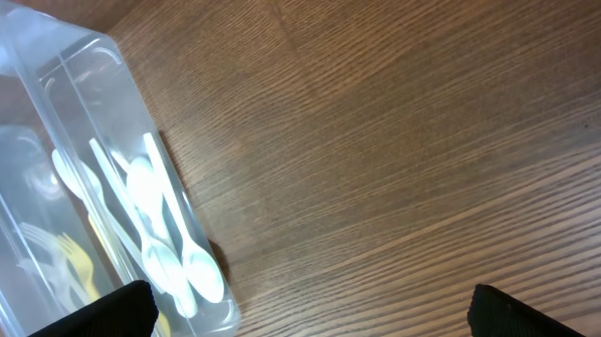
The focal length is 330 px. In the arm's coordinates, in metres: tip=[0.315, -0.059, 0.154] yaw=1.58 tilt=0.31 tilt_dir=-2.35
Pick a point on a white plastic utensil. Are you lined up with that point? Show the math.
White plastic utensil: at (201, 270)
Where the gripper would land: (360, 181)
Gap right in the image ~ -0.144 m
Gap up in the image ~ -0.093 m
Image right, in the arm's axes = (cos(yaw), sin(yaw)) = (cos(1.58), sin(1.58)) = (-0.009, 1.000)
Image up, in the arm's axes = (-sin(yaw), cos(yaw)) = (-1.000, -0.009)
Move = gap right * image right + gap up * image up = -0.144 * (-0.009, 1.000) + (-0.093) * (-1.000, -0.009) = (0.094, -0.143) m
New position = tip + move = (0.315, -0.059) + (0.094, -0.143) = (0.409, -0.202) m
Distance to move = sqrt(0.094**2 + (-0.143)**2) = 0.171 m
Lined up (within 0.02 m)? 0.171 >= 0.02, so no
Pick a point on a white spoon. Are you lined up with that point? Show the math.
White spoon: at (63, 171)
Where the gripper would land: (360, 181)
Gap right in the image ~ -0.297 m
Gap up in the image ~ -0.006 m (measured parallel to the ground, though from here the point appears above the landing spot)
Image right, in the arm's axes = (cos(yaw), sin(yaw)) = (cos(1.58), sin(1.58)) = (-0.009, 1.000)
Image up, in the arm's axes = (-sin(yaw), cos(yaw)) = (-1.000, -0.009)
Move = gap right * image right + gap up * image up = -0.297 * (-0.009, 1.000) + (-0.006) * (-1.000, -0.009) = (0.009, -0.297) m
New position = tip + move = (0.315, -0.059) + (0.009, -0.297) = (0.324, -0.356) m
Distance to move = sqrt(0.009**2 + (-0.297)**2) = 0.297 m
Lined up (within 0.02 m)? 0.297 >= 0.02, so no
